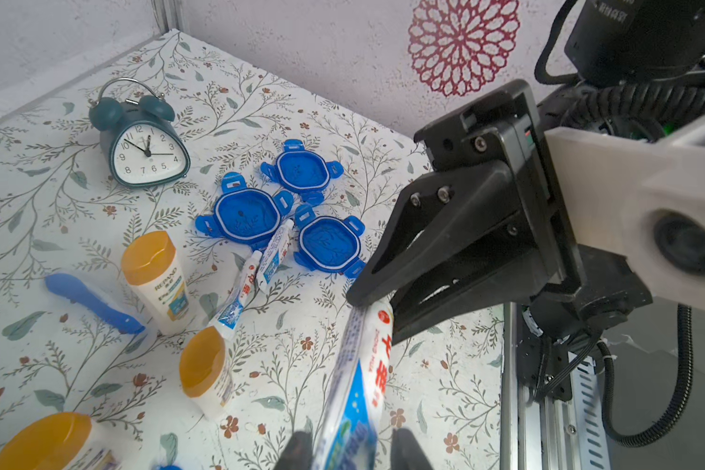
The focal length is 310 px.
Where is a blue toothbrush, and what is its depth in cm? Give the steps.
Location: (62, 283)
Opposite edges: (48, 275), (142, 330)
Size in the image = √((142 - 48)² + (330 - 275)²) = 109 px
Real size ≈ 11.1 cm
Depth = focal length × real size / size in the image = 310 × 11.1 / 109 = 31.6 cm
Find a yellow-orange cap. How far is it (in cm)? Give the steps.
Location: (203, 355)
Opposite edges: (184, 349), (219, 375)
Size in the image = √((219 - 184)² + (375 - 349)²) = 44 px
Real size ≈ 2.8 cm
Depth = focal length × real size / size in the image = 310 × 2.8 / 44 = 19.7 cm
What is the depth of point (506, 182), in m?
0.121
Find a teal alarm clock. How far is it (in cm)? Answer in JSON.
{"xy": [144, 148], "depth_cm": 35.9}
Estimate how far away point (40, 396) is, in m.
0.268
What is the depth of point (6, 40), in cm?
39.7
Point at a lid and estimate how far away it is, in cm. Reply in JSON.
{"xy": [47, 444], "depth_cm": 16.8}
